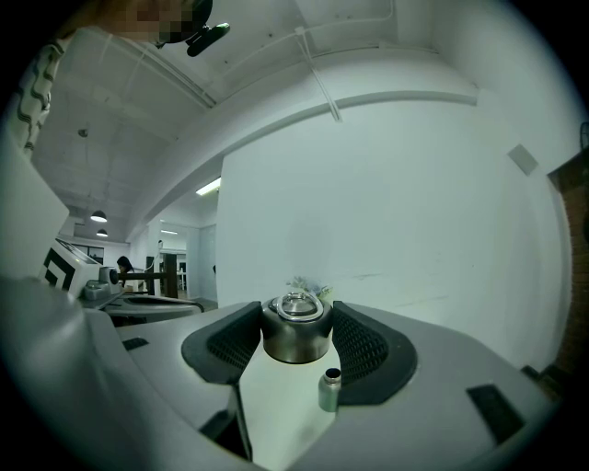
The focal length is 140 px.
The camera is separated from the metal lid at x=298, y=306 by 8.7 cm.
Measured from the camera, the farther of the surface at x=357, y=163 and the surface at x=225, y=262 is the surface at x=225, y=262.
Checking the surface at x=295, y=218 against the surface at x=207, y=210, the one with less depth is the surface at x=295, y=218.
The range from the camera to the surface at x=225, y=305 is 90.4 cm.
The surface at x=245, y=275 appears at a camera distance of 85.1 cm.
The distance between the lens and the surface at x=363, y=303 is 56.6 cm.
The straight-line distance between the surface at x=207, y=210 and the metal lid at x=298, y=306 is 491.1 cm.
